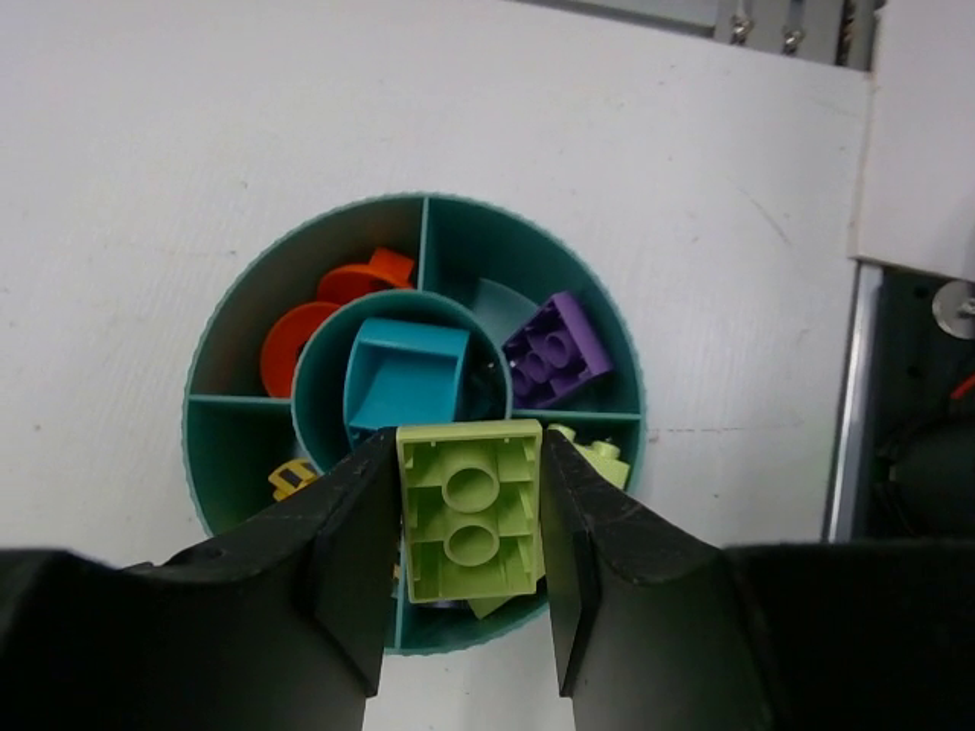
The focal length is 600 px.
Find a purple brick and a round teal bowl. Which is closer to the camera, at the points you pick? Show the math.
Purple brick: at (556, 354), depth ≈ 21.5 cm
Round teal bowl: at (485, 270), depth ≈ 25.6 cm
Comparison: 21.5 < 25.6
Closer: purple brick
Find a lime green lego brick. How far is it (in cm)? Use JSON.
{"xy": [468, 472], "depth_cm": 13.6}
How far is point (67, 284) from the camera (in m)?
0.293
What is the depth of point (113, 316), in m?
0.290
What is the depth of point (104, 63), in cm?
31.6
